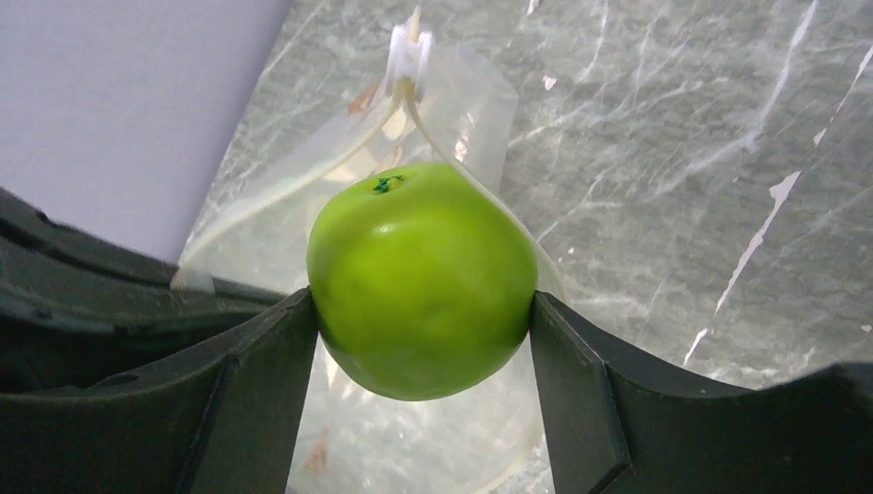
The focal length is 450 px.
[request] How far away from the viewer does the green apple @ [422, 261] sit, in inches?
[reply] 4.7 inches.
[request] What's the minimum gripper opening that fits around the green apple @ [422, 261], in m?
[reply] The green apple @ [422, 261]: about 0.068 meters.
